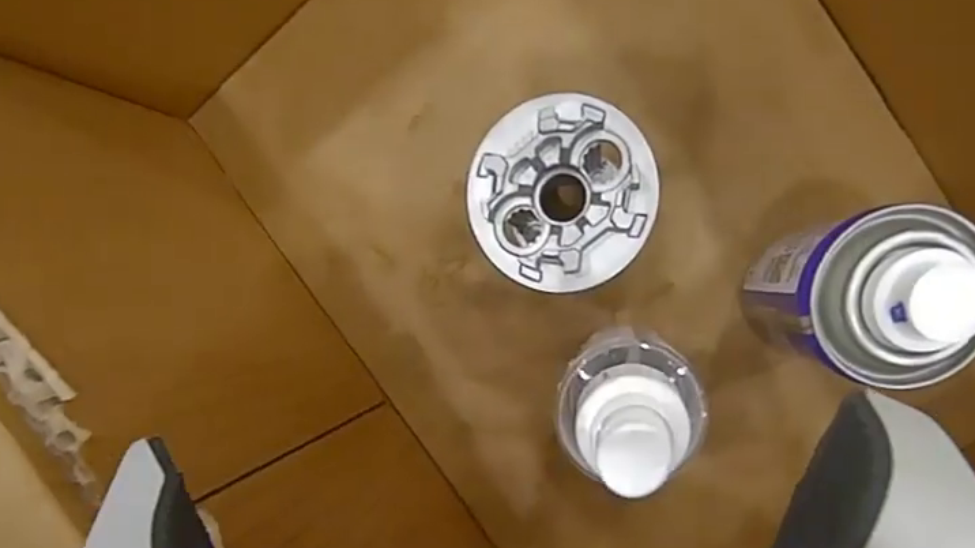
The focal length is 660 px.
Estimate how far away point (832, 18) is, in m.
0.23
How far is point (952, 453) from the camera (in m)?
0.09
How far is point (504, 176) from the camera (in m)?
0.21
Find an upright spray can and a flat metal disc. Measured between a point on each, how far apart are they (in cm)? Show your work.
Upright spray can: at (907, 296), depth ≈ 14.1 cm
Flat metal disc: at (561, 210), depth ≈ 20.8 cm
Offset in the image plane ≈ 7.9 cm
Depth offset = 20.8 - 14.1 = 6.7 cm
Total distance = sqrt(offset in the image plane^2 + depth offset^2) = sqrt(7.9^2 + 6.7^2) = 10.4 cm
